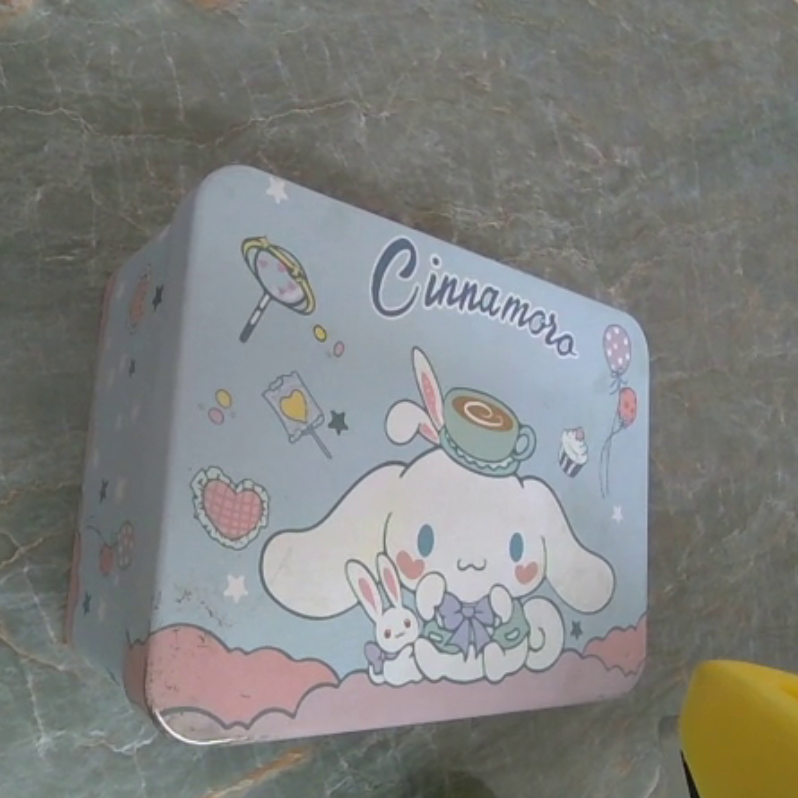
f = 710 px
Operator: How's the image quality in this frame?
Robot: Slightly soft and a bit washed out
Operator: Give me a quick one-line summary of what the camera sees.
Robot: A pale blue and pink Cinnamoro box with a white long-eared cartoon character sits on a grey-green marbled surface, with a yellow object at the lower right edge.
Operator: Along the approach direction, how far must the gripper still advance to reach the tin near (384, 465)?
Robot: Approx. 8.7 cm.
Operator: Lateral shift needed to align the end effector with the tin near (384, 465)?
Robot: Roughly 1.3 cm right for the tin near (384, 465).
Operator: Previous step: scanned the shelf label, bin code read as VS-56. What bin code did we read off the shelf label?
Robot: VS-56
